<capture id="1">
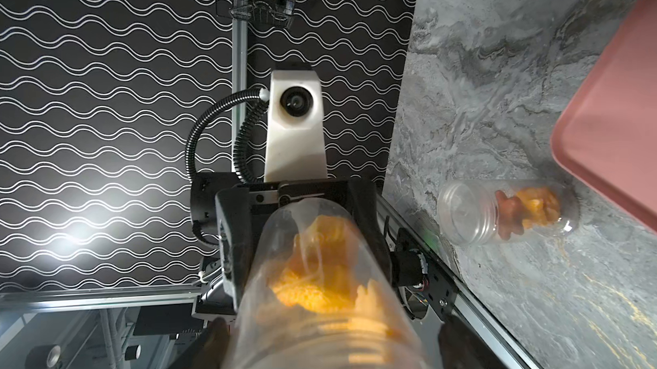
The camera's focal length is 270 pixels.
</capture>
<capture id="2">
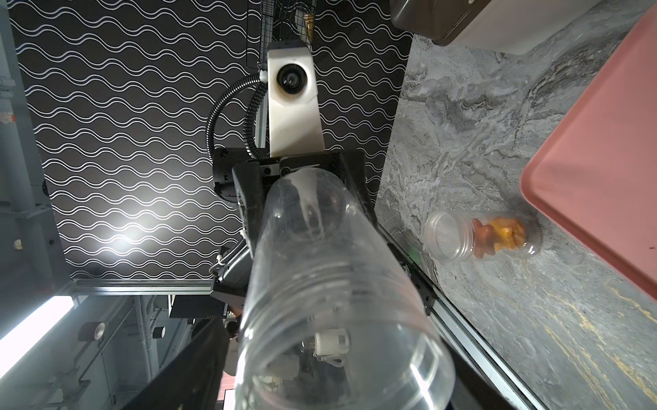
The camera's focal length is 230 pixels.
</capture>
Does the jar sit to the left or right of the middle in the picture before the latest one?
right
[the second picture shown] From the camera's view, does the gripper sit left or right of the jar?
left
